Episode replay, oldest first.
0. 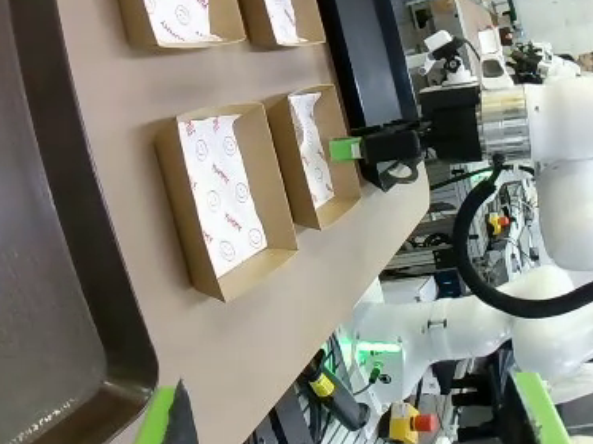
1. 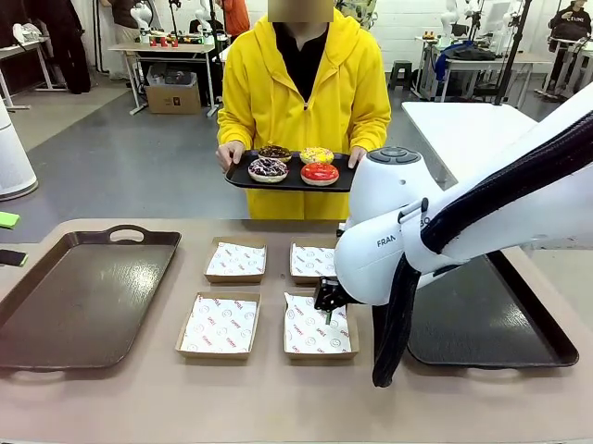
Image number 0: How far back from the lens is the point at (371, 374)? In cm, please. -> 98.5 cm or so.
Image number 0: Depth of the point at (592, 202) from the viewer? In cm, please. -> About 55.5 cm.
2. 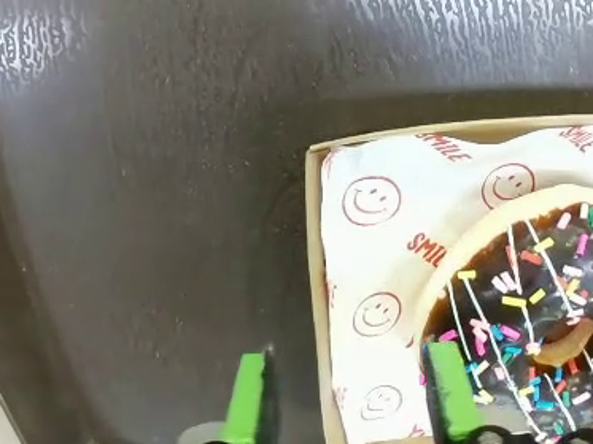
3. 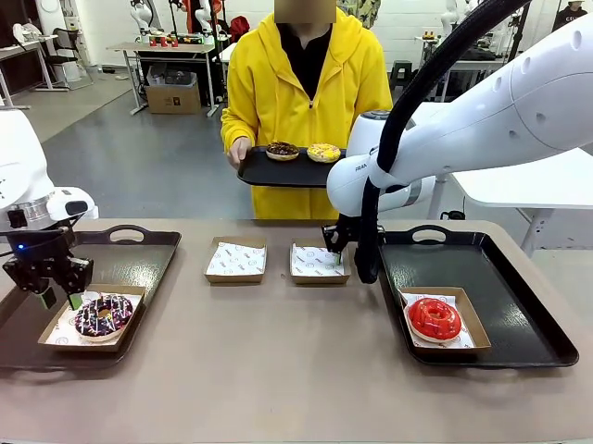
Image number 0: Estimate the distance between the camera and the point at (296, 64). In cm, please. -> Looks like 65.0 cm.
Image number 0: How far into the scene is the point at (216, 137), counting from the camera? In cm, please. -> The camera is 49.6 cm from the point at (216, 137).
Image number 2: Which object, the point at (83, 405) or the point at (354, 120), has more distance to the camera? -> The farther one is the point at (83, 405).
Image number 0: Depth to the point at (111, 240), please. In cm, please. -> About 33.6 cm.
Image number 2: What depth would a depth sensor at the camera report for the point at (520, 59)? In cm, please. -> About 16.2 cm from the camera.
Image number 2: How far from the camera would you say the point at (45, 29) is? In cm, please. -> Roughly 17.3 cm.
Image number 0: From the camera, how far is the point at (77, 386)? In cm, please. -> That's 32.3 cm.
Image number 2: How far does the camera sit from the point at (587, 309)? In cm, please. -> Close to 15.3 cm.
